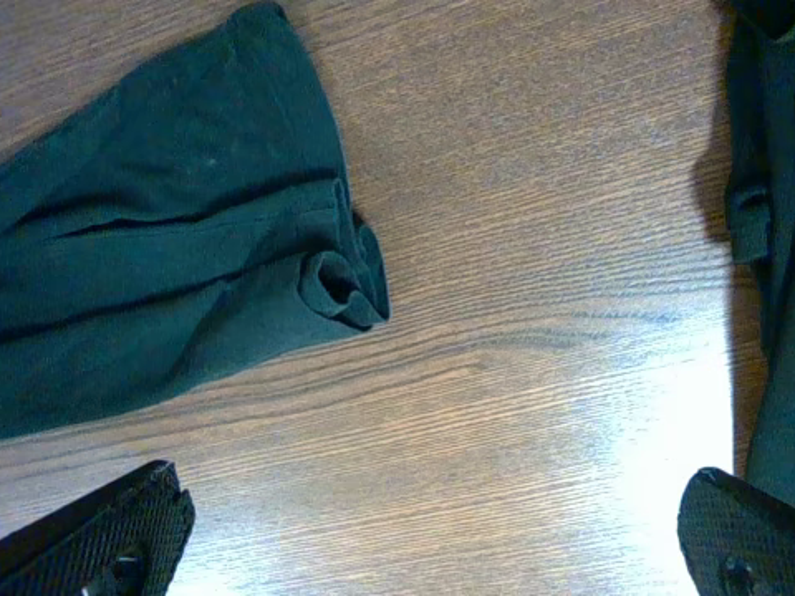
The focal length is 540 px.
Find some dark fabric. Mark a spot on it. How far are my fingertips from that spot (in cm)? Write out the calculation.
Where the fingertips would meet: at (432, 493), depth ≈ 9.5 cm
Dark fabric: at (153, 255), depth ≈ 27.9 cm
Forward = object depth − fingertip depth = 27.9 − 9.5 = 18.4 cm
Right of the fingertips ≈ -14.6 cm
Down from the fingertips ≈ -5.6 cm
Total distance = √(forward² + right² + down²) = √(18.4² + (-14.6)² + (-5.6)²) = 24.1 cm
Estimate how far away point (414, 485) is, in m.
0.291
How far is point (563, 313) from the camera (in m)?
0.266
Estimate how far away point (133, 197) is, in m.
0.275
